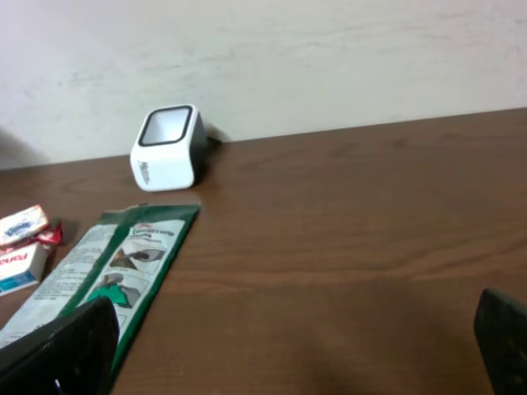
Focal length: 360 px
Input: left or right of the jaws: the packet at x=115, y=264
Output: Left.
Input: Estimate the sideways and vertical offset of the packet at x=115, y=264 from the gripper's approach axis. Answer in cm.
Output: Left by 17.8 cm, then down by 14.2 cm.
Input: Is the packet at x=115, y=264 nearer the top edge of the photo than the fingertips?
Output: Yes.
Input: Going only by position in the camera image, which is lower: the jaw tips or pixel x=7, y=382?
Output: Pixel x=7, y=382.
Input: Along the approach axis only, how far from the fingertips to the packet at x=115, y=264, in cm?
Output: About 22.5 cm.
